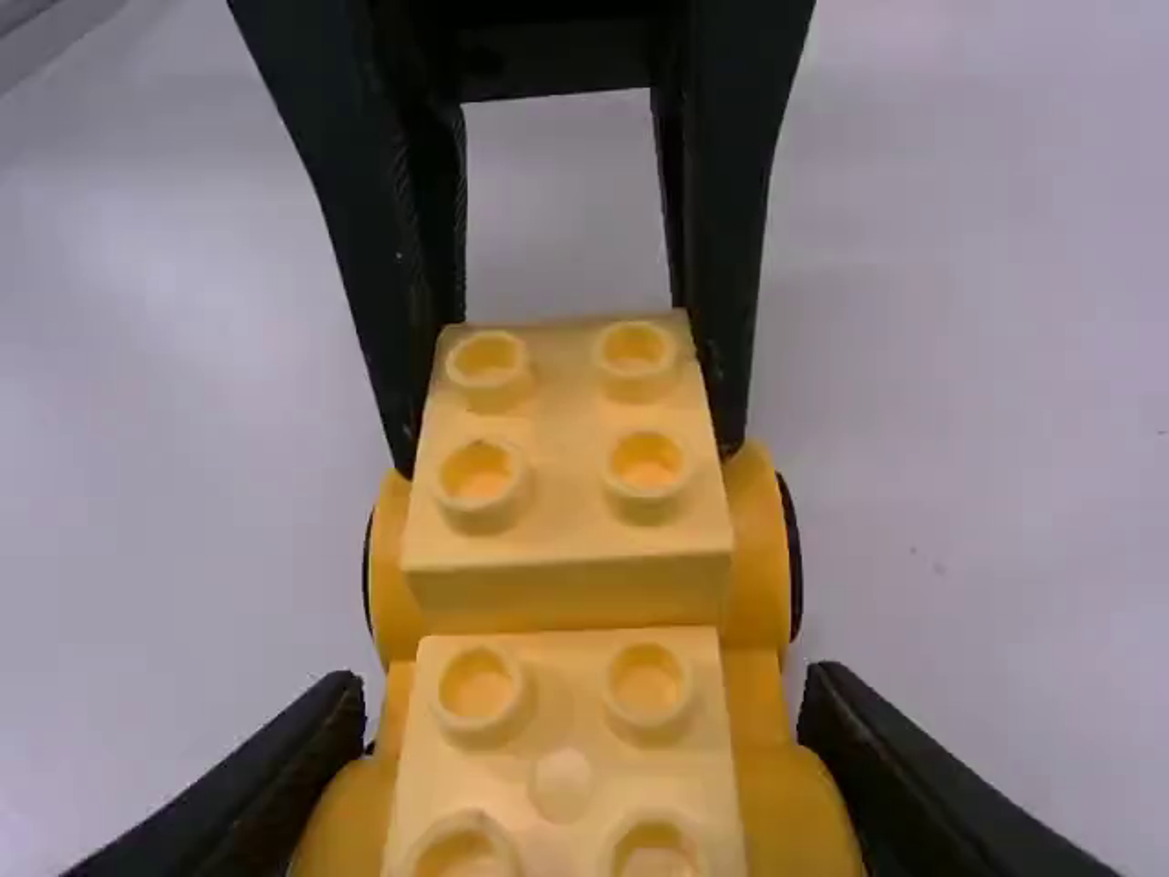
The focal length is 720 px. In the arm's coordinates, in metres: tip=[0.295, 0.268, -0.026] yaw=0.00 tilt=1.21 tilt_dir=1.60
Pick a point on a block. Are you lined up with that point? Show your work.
Block: pixel (567, 753)
Where the gripper would land if lowered straight down: (592, 709)
Offset right in the image ≈ 0.000 m
Offset up in the image ≈ -0.015 m
Image right, in the arm's axes = (cos(yaw), sin(yaw)) = (cos(0.00), sin(0.00)) = (1.000, 0.000)
Image up, in the arm's axes = (-sin(yaw), cos(yaw)) = (0.000, 1.000)
Move = offset right × image right + offset up × image up = 0.000 × (1.000, 0.000) + (-0.015) × (0.000, 1.000) = (0.000, -0.015) m
New position = tip + move = (0.295, 0.268) + (0.000, -0.015) = (0.295, 0.253) m
Distance to move = √(0.000² + (-0.015)²) = 0.015 m
Lined up (within 0.02 m)? 0.015 < 0.02, so yes
